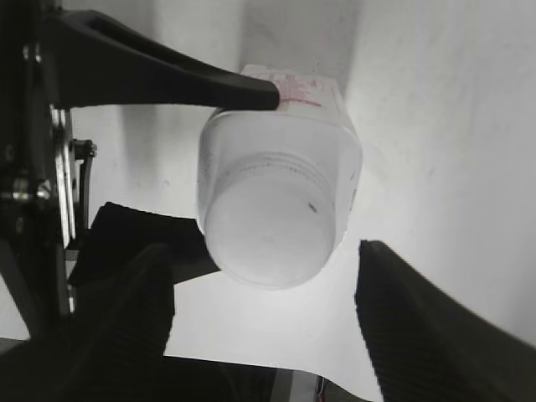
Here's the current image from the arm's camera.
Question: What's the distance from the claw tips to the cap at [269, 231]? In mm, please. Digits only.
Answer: 12

